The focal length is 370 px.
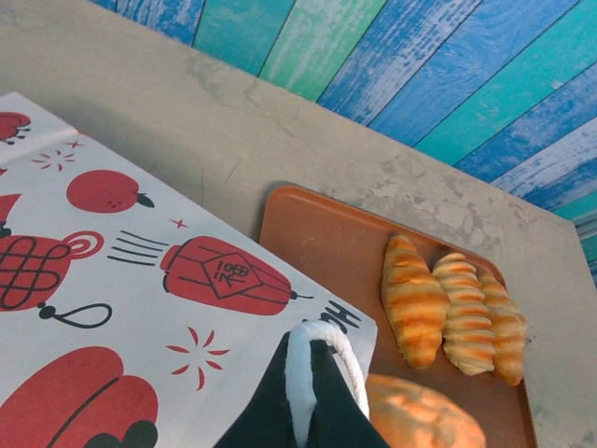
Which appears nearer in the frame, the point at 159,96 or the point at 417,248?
the point at 159,96

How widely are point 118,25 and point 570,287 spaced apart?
2.624 feet

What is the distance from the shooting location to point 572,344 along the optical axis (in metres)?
0.569

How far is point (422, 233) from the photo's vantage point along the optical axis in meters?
0.496

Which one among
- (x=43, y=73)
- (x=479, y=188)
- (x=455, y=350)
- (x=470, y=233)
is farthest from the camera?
(x=479, y=188)

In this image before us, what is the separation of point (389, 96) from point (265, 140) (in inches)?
8.35

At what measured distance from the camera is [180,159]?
0.383 metres

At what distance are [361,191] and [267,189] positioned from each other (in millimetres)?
140

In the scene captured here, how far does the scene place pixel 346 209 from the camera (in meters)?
0.451

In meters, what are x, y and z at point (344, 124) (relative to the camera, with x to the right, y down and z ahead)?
(0.065, -0.147, 0.536)

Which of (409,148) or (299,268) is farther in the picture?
(409,148)

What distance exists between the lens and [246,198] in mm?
401

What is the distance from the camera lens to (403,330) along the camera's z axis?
39.5 centimetres

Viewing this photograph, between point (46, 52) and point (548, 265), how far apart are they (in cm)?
78.3

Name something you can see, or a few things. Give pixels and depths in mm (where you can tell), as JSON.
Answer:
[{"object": "bag", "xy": [140, 308]}, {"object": "white loop handle", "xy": [301, 368], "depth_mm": 72}]

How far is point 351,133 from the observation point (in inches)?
21.03

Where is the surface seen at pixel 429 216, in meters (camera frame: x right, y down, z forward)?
(0.191, -0.012, 0.536)

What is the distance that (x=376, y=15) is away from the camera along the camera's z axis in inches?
17.17
